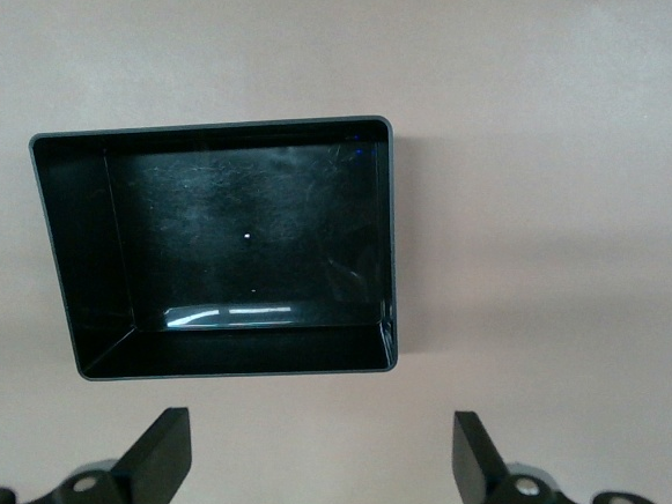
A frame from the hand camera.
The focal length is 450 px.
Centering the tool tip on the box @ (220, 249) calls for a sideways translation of 5.6 in to the left.
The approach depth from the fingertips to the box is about 14.3 in.
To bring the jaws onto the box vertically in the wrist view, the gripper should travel 1.2 in up.
